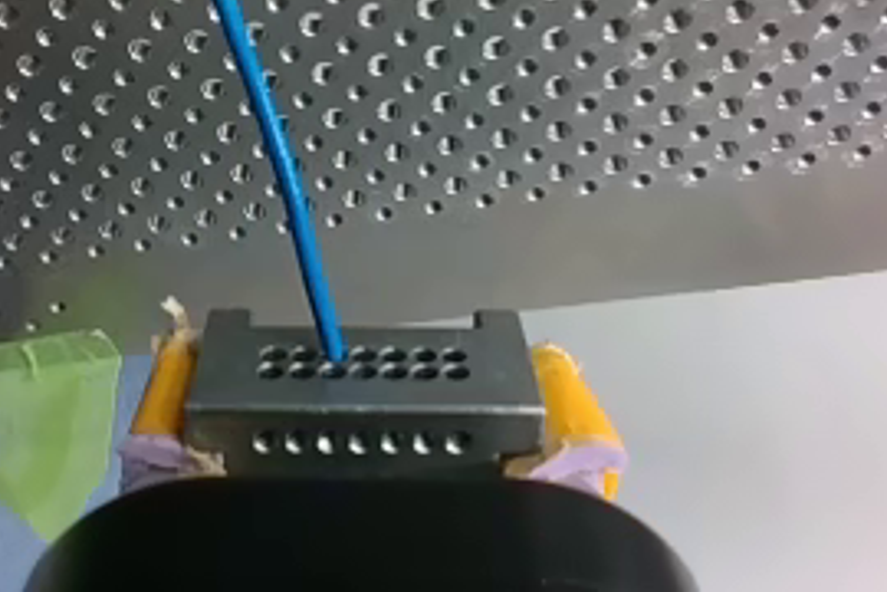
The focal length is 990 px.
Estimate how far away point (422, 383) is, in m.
0.11
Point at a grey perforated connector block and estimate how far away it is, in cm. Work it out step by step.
Position in the image: (428, 402)
Endpoints: (192, 392), (540, 396)
Apparent span = sqrt((540 - 192)^2 + (396 - 392)^2) = 348 px
Actual span ≈ 3.9 cm
Depth = focal length * actual span / apparent span = 990 * 3.9 / 348 = 11.1 cm
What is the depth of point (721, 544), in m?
0.62
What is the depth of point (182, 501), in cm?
8.8
